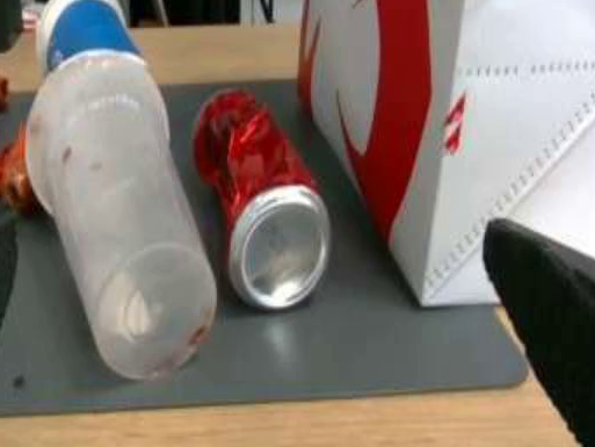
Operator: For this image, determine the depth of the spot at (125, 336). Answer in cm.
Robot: approximately 24.2cm
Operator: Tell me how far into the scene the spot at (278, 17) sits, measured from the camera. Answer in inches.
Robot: approximately 109.5in
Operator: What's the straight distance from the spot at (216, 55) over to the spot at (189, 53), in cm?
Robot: approximately 3.7cm
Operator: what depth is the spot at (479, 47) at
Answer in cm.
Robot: approximately 26.4cm
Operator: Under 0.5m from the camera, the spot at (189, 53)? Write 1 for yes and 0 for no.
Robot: 0
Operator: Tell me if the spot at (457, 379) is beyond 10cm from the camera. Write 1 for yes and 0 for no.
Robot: 1
